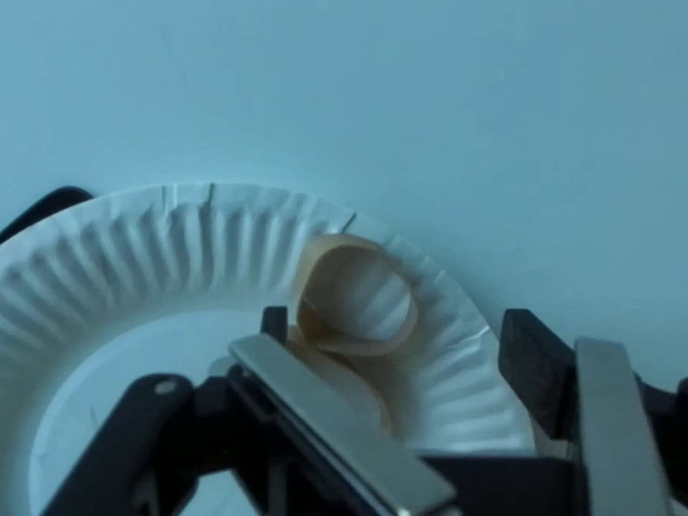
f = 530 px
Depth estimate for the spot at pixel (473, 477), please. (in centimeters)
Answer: 8.9 cm
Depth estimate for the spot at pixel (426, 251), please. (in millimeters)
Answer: 190 mm
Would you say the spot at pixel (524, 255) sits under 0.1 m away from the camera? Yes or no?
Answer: No
